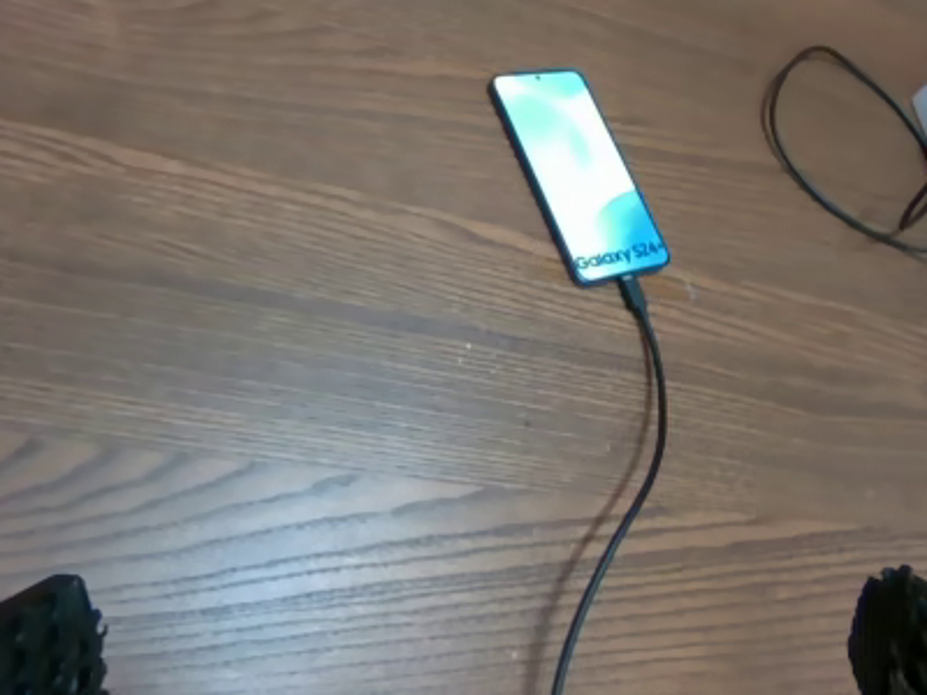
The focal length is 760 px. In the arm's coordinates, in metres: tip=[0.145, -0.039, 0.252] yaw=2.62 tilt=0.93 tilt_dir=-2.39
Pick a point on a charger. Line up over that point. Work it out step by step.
Charger: pixel (659, 418)
Spot straight below the gripper: (221, 662)
Offset right in the picture ≈ 0.231 m
Offset up in the picture ≈ 0.140 m
Picture right, in the arm's axes = (cos(yaw), sin(yaw)) = (cos(2.62), sin(2.62)) = (-0.867, 0.498)
Picture up, in the arm's axes = (-sin(yaw), cos(yaw)) = (-0.498, -0.867)
Move = offset right × picture right + offset up × picture up = 0.231 × (-0.867, 0.498) + 0.140 × (-0.498, -0.867) = (-0.270, -0.006) m
New position = tip + move = (0.145, -0.039) + (-0.270, -0.006) = (-0.125, -0.045) m
Length of the move = √((-0.270)² + (-0.006)²) = 0.270 m
Lined up before the move (within 0.02 m)? 0.270 ≥ 0.02, so no
